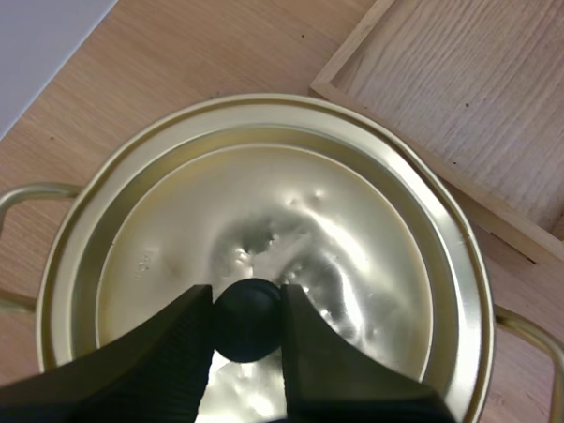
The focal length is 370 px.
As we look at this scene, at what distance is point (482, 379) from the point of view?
0.13m

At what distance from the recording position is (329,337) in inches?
3.30

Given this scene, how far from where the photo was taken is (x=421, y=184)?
0.14 m

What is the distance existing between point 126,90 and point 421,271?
0.21 meters

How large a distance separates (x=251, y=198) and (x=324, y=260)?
3.8cm

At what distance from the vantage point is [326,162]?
143mm

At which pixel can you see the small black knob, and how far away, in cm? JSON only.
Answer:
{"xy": [246, 321], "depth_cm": 11.9}

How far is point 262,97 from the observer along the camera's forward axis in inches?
5.63

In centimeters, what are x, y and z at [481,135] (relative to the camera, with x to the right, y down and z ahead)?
(11.4, -4.4, 20.6)

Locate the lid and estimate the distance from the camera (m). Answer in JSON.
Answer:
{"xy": [260, 211], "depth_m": 0.145}

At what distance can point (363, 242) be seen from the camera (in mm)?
141

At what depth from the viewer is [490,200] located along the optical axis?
18.6 cm

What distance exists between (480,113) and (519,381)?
15.1cm

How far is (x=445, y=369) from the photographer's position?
133mm

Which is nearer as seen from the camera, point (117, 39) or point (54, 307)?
point (54, 307)

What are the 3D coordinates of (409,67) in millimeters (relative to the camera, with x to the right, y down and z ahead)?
(76, -85, 214)

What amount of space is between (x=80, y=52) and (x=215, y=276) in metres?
0.19

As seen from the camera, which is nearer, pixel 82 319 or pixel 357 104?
pixel 82 319

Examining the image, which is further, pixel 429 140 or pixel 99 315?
pixel 429 140
